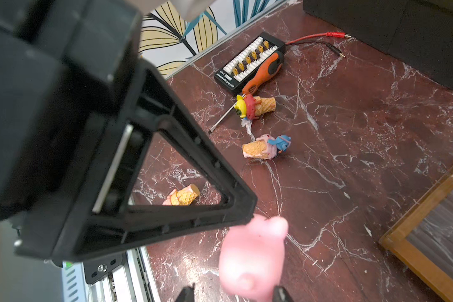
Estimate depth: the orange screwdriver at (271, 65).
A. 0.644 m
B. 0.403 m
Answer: B
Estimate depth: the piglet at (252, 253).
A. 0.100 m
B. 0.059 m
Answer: A
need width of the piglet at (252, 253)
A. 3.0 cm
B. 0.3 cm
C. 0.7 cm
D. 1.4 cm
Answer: A
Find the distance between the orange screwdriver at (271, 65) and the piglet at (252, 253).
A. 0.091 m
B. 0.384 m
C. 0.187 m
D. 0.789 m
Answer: B
